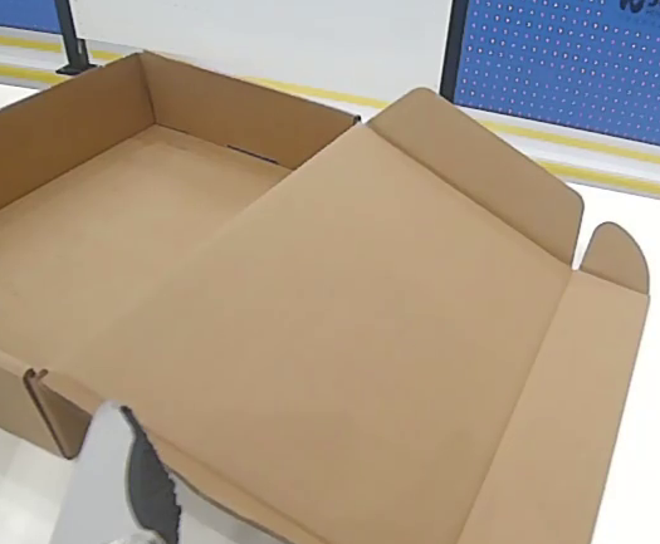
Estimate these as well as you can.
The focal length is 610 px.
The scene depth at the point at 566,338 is 400 millimeters.
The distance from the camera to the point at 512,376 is 365 millimeters.
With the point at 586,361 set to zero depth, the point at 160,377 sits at -84 millimeters.
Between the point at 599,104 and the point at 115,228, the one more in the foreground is the point at 115,228.
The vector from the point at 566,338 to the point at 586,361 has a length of 23 millimeters.
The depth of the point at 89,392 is 285 millimeters.
